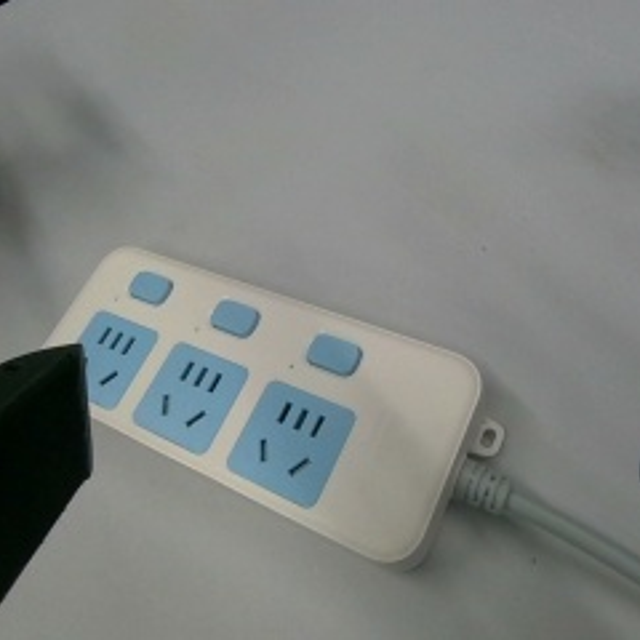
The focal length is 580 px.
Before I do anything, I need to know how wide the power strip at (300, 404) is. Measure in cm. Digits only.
6.8
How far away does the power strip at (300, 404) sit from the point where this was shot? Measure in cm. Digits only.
19.5
